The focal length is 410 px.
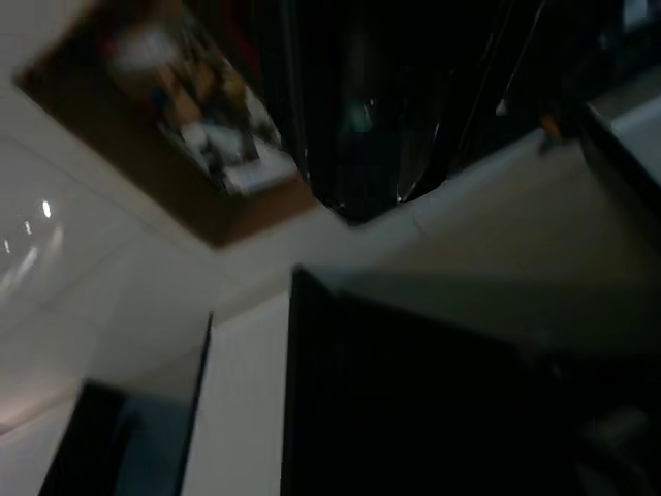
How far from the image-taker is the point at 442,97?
0.066 m

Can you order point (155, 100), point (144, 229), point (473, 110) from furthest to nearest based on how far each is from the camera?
point (144, 229) → point (155, 100) → point (473, 110)

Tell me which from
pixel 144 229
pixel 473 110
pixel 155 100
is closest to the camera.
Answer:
pixel 473 110

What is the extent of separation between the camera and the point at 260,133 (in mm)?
747

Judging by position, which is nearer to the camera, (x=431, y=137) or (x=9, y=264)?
(x=431, y=137)

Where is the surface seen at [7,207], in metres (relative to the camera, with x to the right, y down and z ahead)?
(-0.739, -0.107, 0.917)

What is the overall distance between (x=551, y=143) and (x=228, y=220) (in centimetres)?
72.8

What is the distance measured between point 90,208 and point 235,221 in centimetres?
36.7

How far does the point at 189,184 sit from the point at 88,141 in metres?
0.207

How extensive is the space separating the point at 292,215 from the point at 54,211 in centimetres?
58.8

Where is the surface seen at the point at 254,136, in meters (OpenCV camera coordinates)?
(-0.142, -0.216, 0.751)

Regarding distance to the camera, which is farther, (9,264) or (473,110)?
(9,264)

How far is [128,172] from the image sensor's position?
66.8 centimetres

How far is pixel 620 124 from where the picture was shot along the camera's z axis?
803 millimetres

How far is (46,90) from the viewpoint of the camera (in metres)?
0.576

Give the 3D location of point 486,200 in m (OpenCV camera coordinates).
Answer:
(0.388, -0.133, 1.014)

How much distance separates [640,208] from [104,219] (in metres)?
1.134

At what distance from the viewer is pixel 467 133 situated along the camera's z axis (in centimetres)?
7.0

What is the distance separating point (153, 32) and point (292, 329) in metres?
0.677

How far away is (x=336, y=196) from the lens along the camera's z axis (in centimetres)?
7.9

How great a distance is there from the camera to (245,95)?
2.371 ft

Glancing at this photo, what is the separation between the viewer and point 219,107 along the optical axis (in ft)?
2.406
